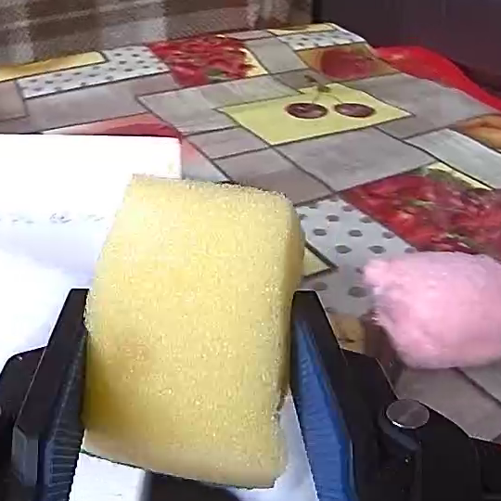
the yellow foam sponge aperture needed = 1.5 in.
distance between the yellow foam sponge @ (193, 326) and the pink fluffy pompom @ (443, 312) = 5.7 in.
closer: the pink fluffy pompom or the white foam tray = The pink fluffy pompom.
